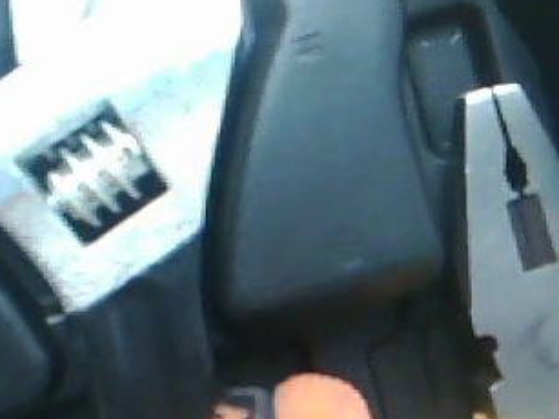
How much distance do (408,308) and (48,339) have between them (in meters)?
0.05

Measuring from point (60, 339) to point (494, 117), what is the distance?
62 millimetres

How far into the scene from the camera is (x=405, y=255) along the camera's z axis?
4.33 inches

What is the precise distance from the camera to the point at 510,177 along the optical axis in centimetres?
11.7

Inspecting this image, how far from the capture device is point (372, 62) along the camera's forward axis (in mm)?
108

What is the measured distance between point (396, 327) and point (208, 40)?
0.05 metres

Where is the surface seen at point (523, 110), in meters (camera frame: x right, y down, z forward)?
(0.032, -0.013, 0.117)

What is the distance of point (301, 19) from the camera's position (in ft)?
0.35

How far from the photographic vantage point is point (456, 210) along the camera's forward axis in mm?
118

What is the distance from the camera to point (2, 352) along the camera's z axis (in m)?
0.11

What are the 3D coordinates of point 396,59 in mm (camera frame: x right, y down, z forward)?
(14, -18, 109)

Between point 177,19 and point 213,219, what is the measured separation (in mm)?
24

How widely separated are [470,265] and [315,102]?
30mm

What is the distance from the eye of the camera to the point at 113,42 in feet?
0.35

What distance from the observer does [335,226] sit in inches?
4.28

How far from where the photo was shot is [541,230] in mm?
118

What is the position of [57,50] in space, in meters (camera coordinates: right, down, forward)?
(-0.026, -0.019, 0.106)

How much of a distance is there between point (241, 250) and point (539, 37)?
49 millimetres
